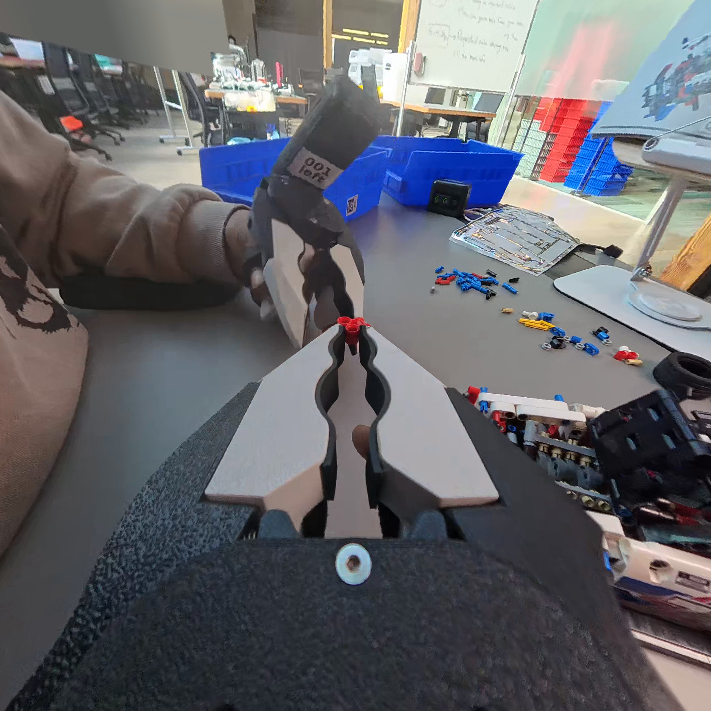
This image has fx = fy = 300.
**How far away from the viewer does the black tyre at [684, 372] sit, in inches?**
10.3 inches

**What's the depth of the whiteboard at [469, 42] in this frame, in inches?**
91.0 inches

**For the spot at pixel [557, 269] and the spot at pixel [608, 340], how much farther from the camera is the first, in inches?**
5.5 inches

**How far back is the spot at pixel [548, 193] relative to the spot at pixel [407, 467], as seen by the camera, in inches?**
151.1 inches

